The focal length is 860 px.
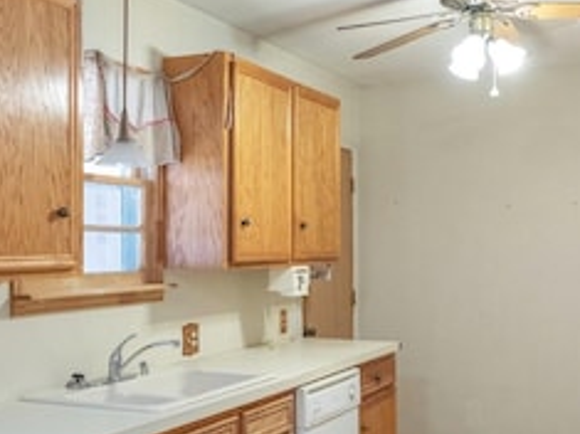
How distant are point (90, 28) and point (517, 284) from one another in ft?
10.2

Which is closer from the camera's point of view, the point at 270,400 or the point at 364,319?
the point at 270,400

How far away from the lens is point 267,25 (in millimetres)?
4020

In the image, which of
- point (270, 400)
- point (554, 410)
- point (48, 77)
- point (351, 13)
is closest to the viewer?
point (48, 77)

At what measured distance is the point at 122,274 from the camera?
129 inches

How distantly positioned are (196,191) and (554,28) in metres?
1.94

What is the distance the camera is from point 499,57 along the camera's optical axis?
3099mm

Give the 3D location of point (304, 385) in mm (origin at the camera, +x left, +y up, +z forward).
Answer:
(-55, -659, 3334)

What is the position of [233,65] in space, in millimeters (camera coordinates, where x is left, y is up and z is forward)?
(229, 602, 3432)

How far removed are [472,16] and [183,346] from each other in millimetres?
1746

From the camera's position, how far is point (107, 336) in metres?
3.14

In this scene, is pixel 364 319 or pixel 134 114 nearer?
pixel 134 114

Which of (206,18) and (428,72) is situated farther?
(428,72)

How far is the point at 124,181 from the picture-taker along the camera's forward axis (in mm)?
3328

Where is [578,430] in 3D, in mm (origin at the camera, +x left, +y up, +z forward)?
(-1657, -1231, 4979)

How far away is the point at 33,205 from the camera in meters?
2.36

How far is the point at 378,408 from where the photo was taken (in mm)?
4108

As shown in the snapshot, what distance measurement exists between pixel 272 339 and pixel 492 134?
1936 mm

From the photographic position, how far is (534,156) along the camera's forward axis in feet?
16.8

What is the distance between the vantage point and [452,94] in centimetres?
530

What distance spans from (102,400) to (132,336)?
0.61 metres

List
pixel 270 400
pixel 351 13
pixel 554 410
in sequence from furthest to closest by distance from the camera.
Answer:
pixel 554 410 > pixel 351 13 > pixel 270 400

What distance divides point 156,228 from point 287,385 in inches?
32.6
